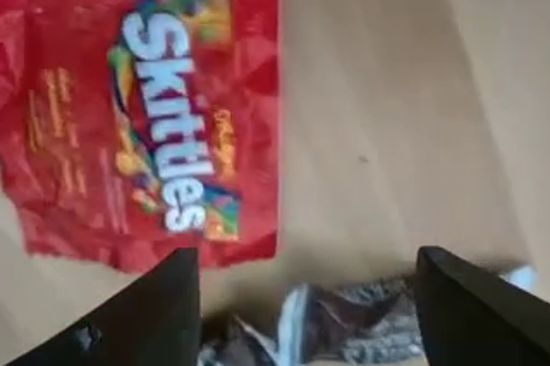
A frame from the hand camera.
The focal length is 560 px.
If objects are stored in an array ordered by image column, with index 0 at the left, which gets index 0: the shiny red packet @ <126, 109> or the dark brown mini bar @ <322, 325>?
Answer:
The shiny red packet.
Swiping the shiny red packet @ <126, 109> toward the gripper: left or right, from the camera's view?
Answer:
Right.
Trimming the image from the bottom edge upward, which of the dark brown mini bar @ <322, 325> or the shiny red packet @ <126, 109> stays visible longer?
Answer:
The shiny red packet.
